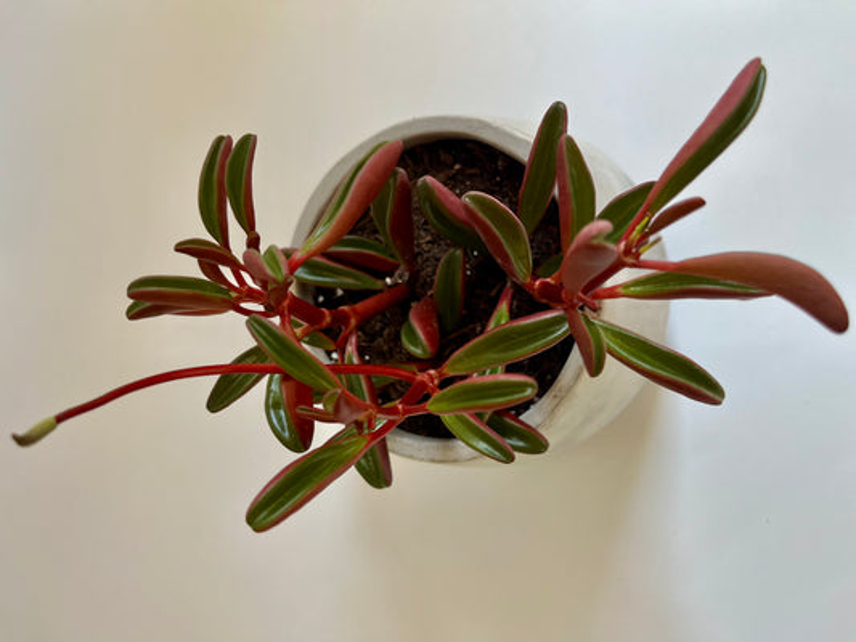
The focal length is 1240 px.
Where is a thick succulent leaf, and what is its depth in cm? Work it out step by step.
Position in the image: (774, 281)
Opposite edges: (673, 264), (845, 307)
Span in pixels = sqrt((845 - 673)^2 + (307 - 264)^2) = 177 px
Actual span ≈ 4.9 cm
Depth = focal length * actual span / span in pixels = 1240 * 4.9 / 177 = 34.3 cm
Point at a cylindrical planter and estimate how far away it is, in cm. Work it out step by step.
Position in the image: (572, 386)
Opposite edges: (415, 119), (601, 427)
Span in pixels = sqrt((601 - 415)^2 + (427 - 119)^2) = 360 px
Actual span ≈ 14.4 cm
Depth = focal length * actual span / span in pixels = 1240 * 14.4 / 360 = 49.6 cm
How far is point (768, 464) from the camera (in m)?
0.596
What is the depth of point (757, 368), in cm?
59.8
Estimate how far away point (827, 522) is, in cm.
58.6
